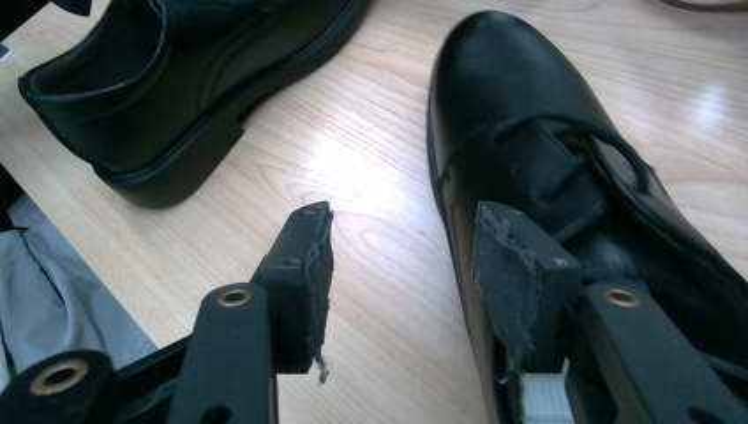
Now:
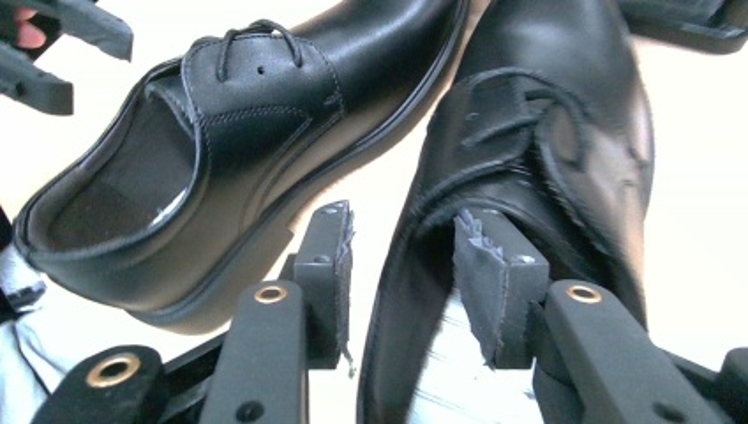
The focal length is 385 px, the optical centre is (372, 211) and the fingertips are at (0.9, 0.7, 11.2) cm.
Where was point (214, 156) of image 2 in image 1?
[176, 30]
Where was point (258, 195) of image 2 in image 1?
[210, 76]
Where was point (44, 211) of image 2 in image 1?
[42, 79]
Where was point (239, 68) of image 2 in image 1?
out of view
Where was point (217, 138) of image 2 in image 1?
[178, 17]
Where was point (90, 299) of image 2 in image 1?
[71, 149]
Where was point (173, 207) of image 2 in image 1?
[145, 67]
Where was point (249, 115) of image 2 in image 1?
[203, 6]
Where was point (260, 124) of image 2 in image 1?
[210, 14]
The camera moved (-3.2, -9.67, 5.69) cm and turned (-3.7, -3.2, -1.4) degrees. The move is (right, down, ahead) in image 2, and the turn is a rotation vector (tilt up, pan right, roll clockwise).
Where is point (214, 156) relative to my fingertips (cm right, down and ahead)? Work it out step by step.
Match in image 1: (176, 30)
Lens distortion: small
Corrected for the turn = (176, 30) rotated by (3.7, 3.2, 1.4) degrees = (201, -1)
Parallax in y = -1 - 156 = -157 px
Pixels from centre = -1 - 211 = -212 px
Depth = (focal length * move down - pixels from centre * move ahead) / parallax = (385 * (-9.67) - (-212) * 5.69) / (-157) = (-3722.95 - (-1206.28)) / (-157) = -2516.67 / (-157) = 16.0 cm
Right of the camera = (x - centre x) * depth / focal length = (214 - 372) * 16.0 / 385 = -6.6 cm
Down from the camera = (y - centre y) * depth / focal length = (156 - 211) * 16.0 / 385 = -2.3 cm
From the fingertips = (right, down, depth) - fingertips = (-6.6, -2.3, 16.0) - (0.9, 0.7, 11.2) = (-7.5, -3.0, 4.8) cm
If I closed now, would that point be between the fingertips? no
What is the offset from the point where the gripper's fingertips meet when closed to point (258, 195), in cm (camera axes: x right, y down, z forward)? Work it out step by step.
Match in image 1: (210, 76)
Lens distortion: small
Corrected for the turn = (210, 76) rotated by (3.7, 3.2, 1.4) degrees = (235, 47)
Parallax in y = 47 - 195 = -148 px
Pixels from centre = 47 - 211 = -164 px
Depth = (focal length * move down - pixels from centre * move ahead) / parallax = (385 * (-9.67) - (-164) * 5.69) / (-148) = (-3722.95 - (-933.16)) / (-148) = -2789.79 / (-148) = 18.8 cm
Right of the camera = (x - centre x) * depth / focal length = (258 - 372) * 18.8 / 385 = -5.6 cm
Down from the camera = (y - centre y) * depth / focal length = (195 - 211) * 18.8 / 385 = -0.8 cm
From the fingertips = (right, down, depth) - fingertips = (-5.6, -0.8, 18.8) - (0.9, 0.7, 11.2) = (-6.5, -1.5, 7.6) cm
If I closed now, would that point be between the fingertips? no
